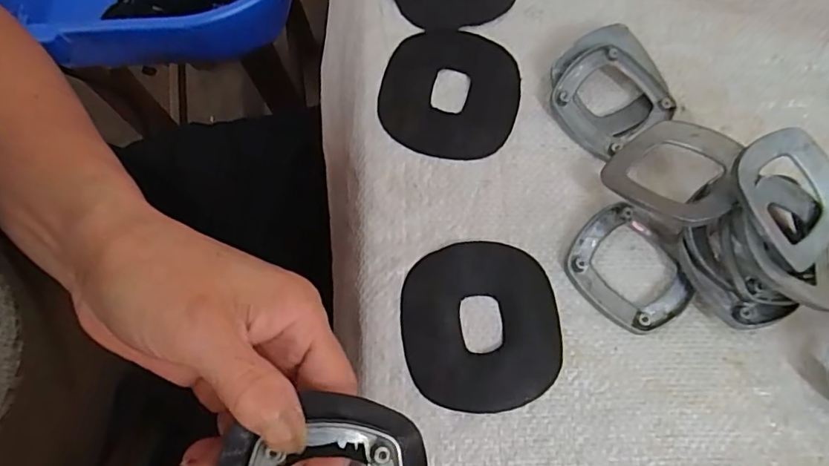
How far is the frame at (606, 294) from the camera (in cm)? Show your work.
Opposite edges: (587, 221), (668, 321)
True size ≈ 6.6 cm
Size in the image = sqrt((668 - 587)^2 + (321 - 221)^2) = 129 px
Focal length ≈ 530 px
Distance = focal length * true size / size in the image = 530 * 6.6 / 129 = 27.1 cm
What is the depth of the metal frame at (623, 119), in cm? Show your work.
Opposite edges: (575, 42), (635, 136)
True size ≈ 6.3 cm
Size in the image = sqrt((635 - 575)^2 + (136 - 42)^2) = 112 px
Distance = focal length * true size / size in the image = 530 * 6.3 / 112 = 29.8 cm
